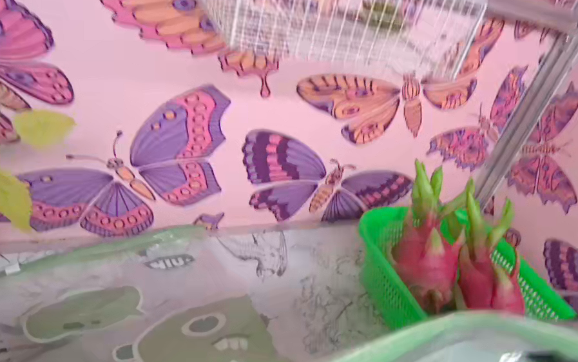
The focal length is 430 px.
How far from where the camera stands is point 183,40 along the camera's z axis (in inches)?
21.30

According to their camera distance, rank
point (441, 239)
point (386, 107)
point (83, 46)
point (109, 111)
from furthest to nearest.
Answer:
point (386, 107), point (441, 239), point (109, 111), point (83, 46)

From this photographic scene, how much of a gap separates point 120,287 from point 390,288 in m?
0.341

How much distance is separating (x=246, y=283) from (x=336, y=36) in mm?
341

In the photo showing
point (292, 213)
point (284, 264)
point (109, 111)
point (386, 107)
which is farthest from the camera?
point (292, 213)

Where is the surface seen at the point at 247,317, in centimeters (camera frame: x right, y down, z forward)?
(-4.3, 13.9, 46.6)

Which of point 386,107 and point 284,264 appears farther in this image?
point 386,107

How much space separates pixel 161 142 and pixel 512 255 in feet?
1.797

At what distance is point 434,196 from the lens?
64.6 cm

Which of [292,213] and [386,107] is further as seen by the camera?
[292,213]

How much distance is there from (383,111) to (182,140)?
32.4 centimetres

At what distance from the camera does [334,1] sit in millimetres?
572

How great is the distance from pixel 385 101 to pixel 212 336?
17.89 inches

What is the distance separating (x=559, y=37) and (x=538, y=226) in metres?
0.334

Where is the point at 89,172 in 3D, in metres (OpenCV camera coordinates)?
(-0.251, -0.008, 0.586)

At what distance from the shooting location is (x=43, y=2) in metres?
0.471

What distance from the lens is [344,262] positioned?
2.305ft

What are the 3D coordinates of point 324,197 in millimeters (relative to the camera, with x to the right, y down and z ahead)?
(66, 30, 774)

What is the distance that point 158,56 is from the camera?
1.771 feet

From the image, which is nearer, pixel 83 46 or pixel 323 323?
pixel 83 46

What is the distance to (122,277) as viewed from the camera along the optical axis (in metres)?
0.564

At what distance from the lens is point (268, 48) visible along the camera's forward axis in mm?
583

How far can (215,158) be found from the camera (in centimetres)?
64.5
